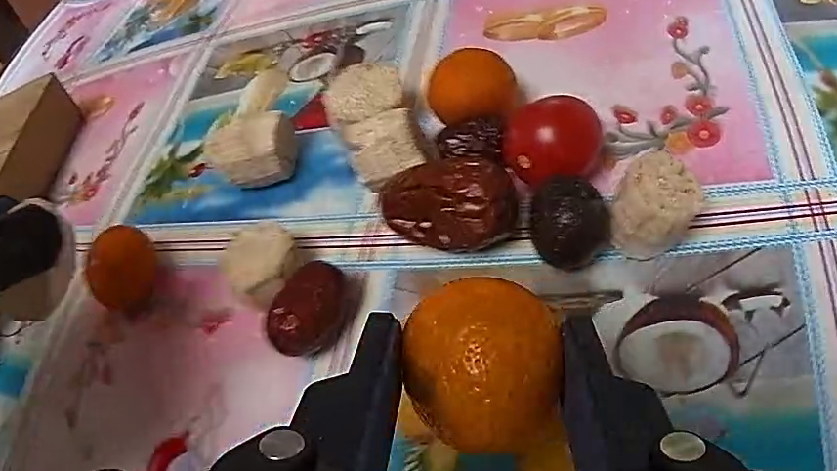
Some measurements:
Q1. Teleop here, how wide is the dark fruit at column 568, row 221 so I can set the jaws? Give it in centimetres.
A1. 2.3cm.

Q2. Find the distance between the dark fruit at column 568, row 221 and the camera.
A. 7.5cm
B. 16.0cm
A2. B

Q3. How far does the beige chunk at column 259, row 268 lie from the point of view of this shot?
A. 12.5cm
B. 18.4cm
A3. B

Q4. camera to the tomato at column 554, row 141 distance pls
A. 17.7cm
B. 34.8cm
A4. A

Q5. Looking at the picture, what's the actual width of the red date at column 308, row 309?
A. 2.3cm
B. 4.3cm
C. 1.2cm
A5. A

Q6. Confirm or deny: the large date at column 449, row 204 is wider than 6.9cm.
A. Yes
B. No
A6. B

